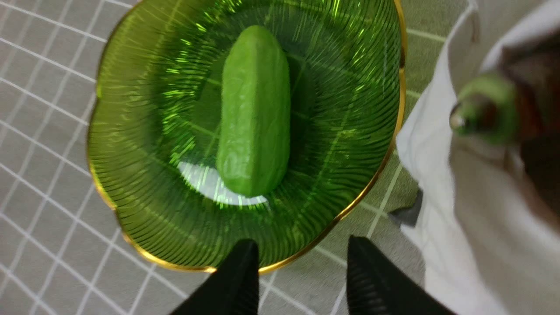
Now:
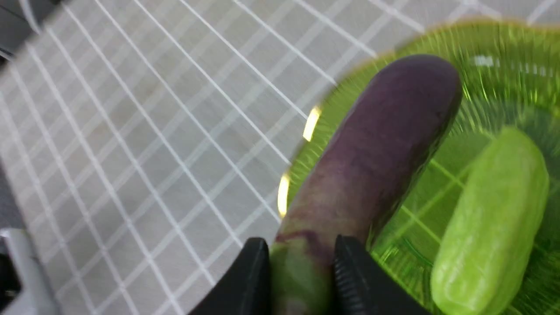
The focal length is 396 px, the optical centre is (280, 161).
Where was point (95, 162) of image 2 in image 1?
out of view
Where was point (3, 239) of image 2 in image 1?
out of view
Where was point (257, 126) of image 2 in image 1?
[72, 113]
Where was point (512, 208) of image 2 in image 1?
[250, 83]
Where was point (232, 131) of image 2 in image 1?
[52, 126]
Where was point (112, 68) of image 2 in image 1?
out of view
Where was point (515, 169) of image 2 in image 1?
[247, 52]
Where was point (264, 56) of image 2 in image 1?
[62, 50]
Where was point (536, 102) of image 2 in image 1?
[272, 0]
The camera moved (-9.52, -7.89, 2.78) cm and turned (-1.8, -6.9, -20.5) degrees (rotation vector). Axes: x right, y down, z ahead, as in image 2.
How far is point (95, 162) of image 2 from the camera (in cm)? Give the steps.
Match in image 1: out of view, so can't triangulate
Estimated depth ≈ 40.9 cm
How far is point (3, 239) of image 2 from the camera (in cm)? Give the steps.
Match in image 1: out of view, so can't triangulate
Estimated depth ≈ 43.3 cm
